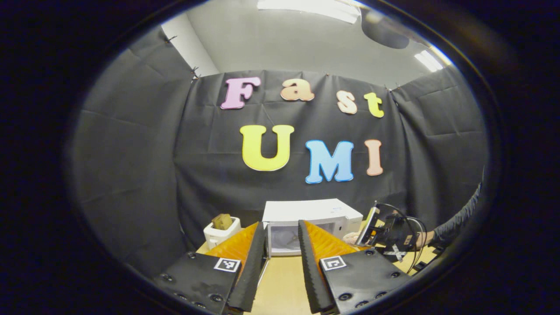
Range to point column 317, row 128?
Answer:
approximately 36.7 in
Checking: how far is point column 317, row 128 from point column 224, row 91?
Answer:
approximately 30.8 in
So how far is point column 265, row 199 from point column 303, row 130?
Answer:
approximately 22.7 in
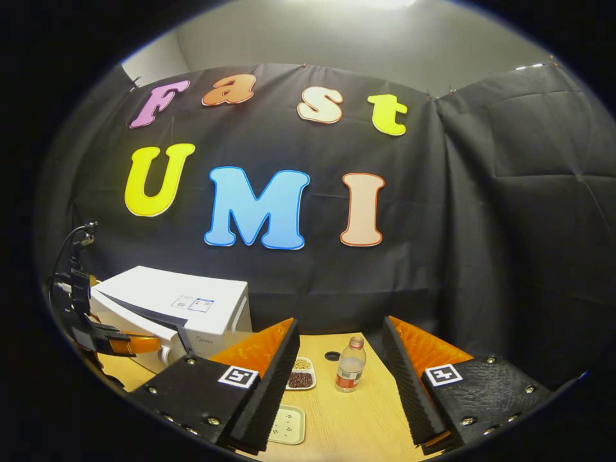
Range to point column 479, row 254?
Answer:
approximately 20.8 in
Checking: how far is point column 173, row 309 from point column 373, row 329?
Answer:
approximately 27.1 in
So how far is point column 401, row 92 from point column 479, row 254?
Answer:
approximately 36.0 in
